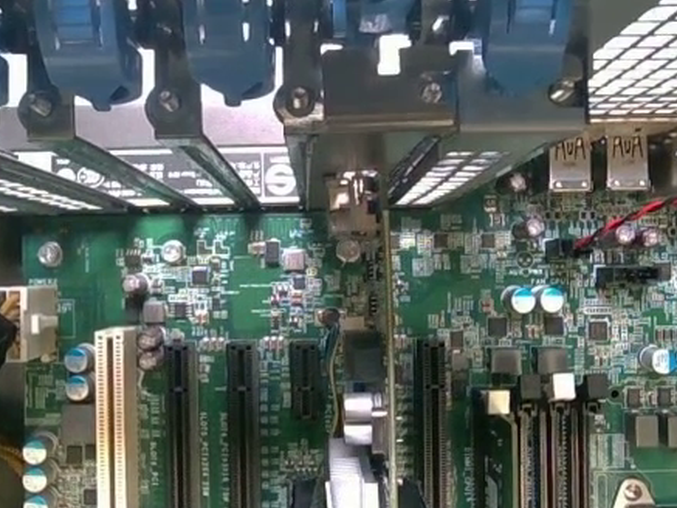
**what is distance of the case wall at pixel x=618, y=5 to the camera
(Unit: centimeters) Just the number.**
10.1

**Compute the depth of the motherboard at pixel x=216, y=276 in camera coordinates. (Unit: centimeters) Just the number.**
20.4

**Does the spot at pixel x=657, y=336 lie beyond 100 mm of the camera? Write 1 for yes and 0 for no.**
1

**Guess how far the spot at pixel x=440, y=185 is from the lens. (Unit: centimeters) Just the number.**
15.1

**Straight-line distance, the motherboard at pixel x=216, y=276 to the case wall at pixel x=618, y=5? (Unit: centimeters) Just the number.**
14.3

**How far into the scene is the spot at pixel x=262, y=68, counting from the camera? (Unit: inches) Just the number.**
3.4

